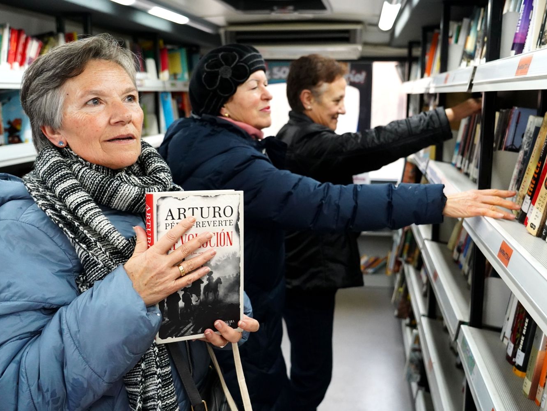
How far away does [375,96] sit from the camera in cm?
535

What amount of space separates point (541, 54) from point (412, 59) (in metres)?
3.93

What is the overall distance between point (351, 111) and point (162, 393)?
15.0ft

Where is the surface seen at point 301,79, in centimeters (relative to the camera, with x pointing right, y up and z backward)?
(15, 64, -250)

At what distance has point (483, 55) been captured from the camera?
1945 mm

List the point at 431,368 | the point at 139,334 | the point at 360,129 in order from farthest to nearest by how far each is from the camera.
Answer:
1. the point at 360,129
2. the point at 431,368
3. the point at 139,334

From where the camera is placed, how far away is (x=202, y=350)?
1316 millimetres

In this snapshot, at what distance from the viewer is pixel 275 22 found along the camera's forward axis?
4.47m

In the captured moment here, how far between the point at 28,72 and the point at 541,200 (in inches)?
51.1

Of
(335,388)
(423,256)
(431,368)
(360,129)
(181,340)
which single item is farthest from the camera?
(360,129)

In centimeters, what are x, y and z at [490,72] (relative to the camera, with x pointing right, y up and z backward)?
(62, 38, -139)

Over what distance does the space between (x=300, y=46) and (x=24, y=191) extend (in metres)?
4.01

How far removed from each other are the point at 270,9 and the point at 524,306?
3293 millimetres

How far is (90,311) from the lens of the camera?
96cm

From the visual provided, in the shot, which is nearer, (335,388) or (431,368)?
(431,368)

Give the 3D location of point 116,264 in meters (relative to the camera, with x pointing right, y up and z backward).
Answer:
(-0.35, -0.13, -1.09)

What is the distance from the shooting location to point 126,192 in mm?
1156

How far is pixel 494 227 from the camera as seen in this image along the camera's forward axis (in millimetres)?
1287

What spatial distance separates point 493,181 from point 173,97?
3.92 meters

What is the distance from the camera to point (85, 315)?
956 mm

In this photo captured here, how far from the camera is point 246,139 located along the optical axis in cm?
177

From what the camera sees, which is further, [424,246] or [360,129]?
[360,129]

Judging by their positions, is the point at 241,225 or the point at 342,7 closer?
the point at 241,225
